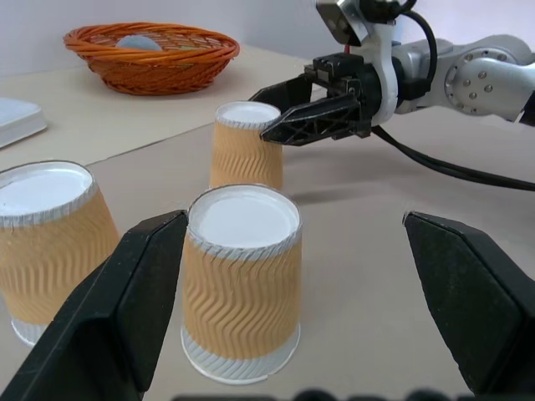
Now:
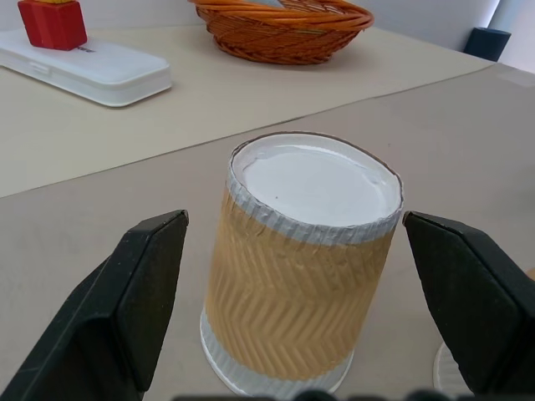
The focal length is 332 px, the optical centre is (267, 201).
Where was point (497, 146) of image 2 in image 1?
[325, 145]
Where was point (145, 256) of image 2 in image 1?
on the gripper
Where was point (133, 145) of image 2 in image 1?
out of view
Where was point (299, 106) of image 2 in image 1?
[161, 131]
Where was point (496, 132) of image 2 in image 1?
hidden
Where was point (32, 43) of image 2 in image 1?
out of view
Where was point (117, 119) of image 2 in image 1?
out of view
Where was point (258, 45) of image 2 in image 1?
[135, 81]
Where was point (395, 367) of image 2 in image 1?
hidden
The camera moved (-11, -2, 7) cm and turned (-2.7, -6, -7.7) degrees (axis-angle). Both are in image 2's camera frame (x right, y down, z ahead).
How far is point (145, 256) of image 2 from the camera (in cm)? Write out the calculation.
In image 1: it moves with the camera, so can't triangulate
Depth ≈ 7.0 cm
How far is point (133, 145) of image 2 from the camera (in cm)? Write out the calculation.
In image 1: out of view, so can't triangulate
Depth ≈ 26.2 cm
